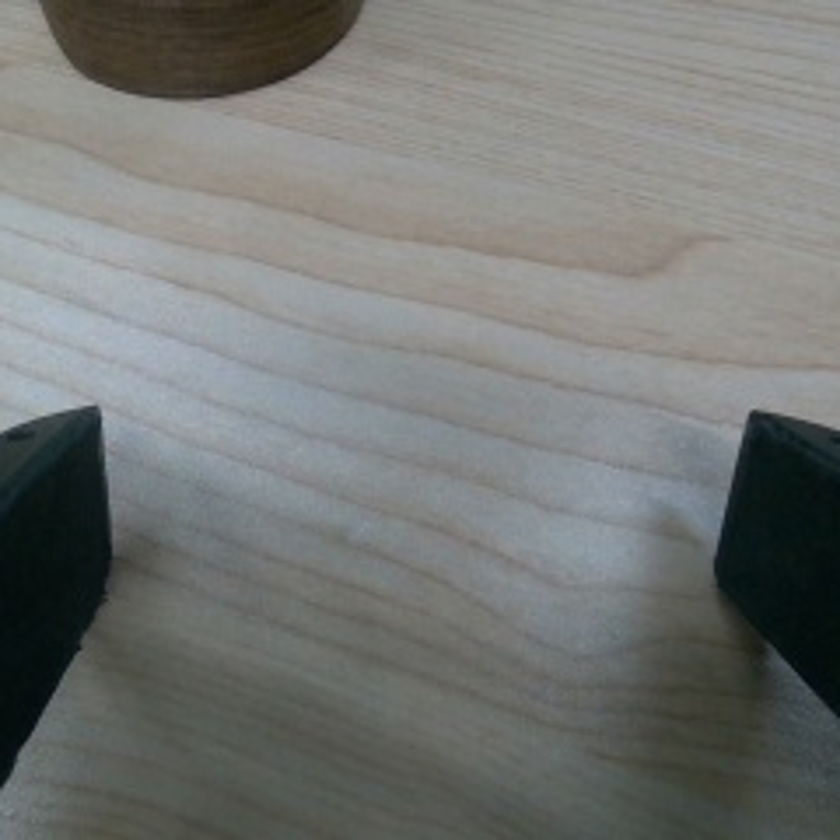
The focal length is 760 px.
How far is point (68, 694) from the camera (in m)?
0.094
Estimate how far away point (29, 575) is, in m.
0.072
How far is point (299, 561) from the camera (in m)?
0.102
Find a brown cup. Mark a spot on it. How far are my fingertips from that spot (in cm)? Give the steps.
Where the fingertips would meet: pixel (397, 478), depth ≈ 11.2 cm
Brown cup: pixel (162, 47), depth ≈ 13.2 cm
Forward = object depth - fingertip depth = 13.2 - 11.2 = 2.0 cm
Right of the fingertips ≈ -3.9 cm
Down from the fingertips ≈ -7.4 cm
Distance = √(forward² + right² + down²) = √(2.0² + (-3.9)² + (-7.4)²) = 8.6 cm
